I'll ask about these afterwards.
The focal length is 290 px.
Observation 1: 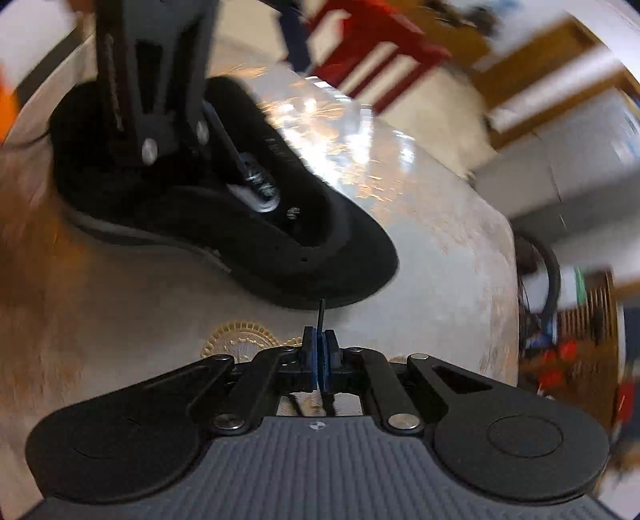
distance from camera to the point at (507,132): 2.345 m.
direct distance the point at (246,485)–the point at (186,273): 0.176 m.
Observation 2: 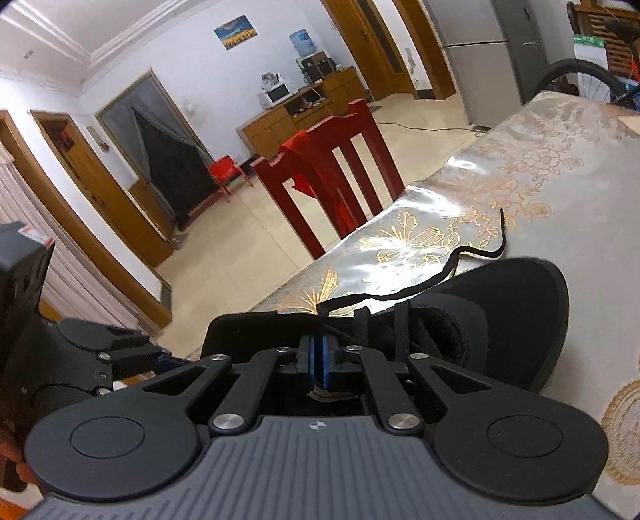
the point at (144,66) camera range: 2.589 m.
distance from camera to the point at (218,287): 1.941 m.
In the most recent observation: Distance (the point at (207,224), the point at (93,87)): 2.449 m.
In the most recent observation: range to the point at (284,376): 0.087 m.
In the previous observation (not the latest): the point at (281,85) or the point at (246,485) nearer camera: The point at (246,485).
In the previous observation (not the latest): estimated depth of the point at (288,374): 0.086 m.
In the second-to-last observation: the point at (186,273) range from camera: 0.194 m.
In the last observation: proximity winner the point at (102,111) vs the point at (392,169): The point at (392,169).
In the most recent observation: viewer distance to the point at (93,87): 2.398 m.
